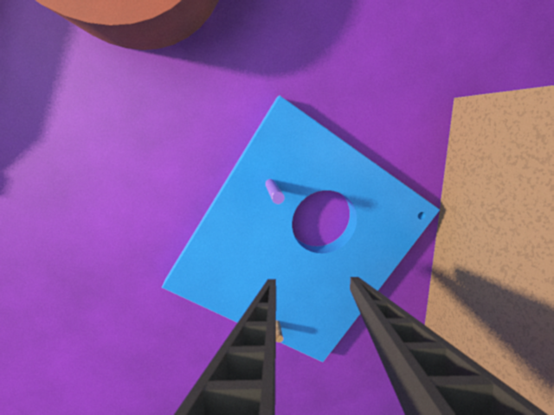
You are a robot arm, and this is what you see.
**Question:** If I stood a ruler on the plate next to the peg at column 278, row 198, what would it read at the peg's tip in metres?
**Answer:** 0.041

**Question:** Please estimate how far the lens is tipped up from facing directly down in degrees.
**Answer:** 17

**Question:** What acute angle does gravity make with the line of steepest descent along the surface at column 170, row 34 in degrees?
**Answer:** 0

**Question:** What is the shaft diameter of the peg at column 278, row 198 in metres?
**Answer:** 0.007

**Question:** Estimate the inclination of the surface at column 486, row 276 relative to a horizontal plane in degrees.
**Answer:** 90

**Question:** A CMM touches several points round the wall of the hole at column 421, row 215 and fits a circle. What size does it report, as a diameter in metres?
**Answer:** 0.006

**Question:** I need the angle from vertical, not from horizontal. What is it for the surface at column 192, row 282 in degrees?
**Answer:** 90

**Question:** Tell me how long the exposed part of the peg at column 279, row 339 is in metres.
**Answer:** 0.018

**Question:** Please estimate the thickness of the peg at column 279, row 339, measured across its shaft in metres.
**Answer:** 0.006

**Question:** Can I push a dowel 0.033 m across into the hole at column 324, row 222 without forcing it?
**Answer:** yes

